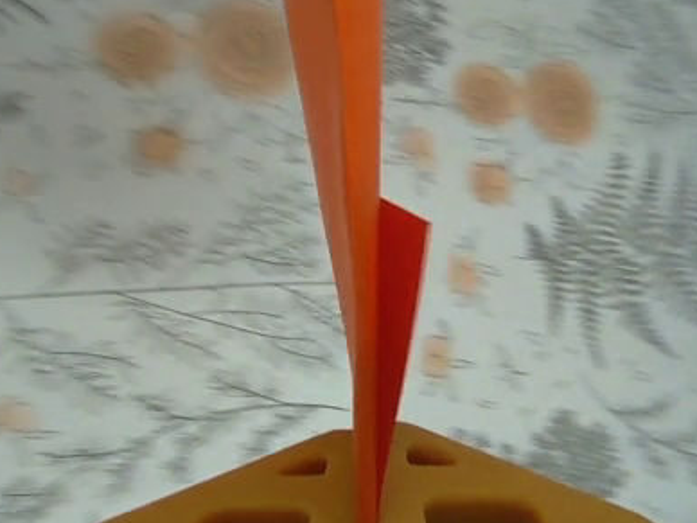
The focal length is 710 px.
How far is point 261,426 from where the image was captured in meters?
0.26

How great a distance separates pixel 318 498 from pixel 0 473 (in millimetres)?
196

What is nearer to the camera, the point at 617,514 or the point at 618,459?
the point at 617,514

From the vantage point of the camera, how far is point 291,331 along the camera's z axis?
0.27m

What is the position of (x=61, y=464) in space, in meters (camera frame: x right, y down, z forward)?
(-0.094, 0.066, 0.238)

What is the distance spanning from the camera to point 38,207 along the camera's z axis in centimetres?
24.0

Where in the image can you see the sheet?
(335, 35)

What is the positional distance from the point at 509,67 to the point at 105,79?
0.568ft

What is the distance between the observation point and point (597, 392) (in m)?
0.31

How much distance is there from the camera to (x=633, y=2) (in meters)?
0.34

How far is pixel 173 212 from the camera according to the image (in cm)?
25.6

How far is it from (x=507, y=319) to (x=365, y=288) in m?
0.24

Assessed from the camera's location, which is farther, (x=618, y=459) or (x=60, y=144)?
(x=618, y=459)

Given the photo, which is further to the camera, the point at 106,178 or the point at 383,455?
the point at 106,178

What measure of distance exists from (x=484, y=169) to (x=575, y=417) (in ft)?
0.37

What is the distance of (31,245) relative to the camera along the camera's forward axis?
0.24 meters

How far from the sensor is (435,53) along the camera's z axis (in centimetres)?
29.9

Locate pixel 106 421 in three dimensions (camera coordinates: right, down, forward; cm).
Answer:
(-8.1, 5.3, 24.3)
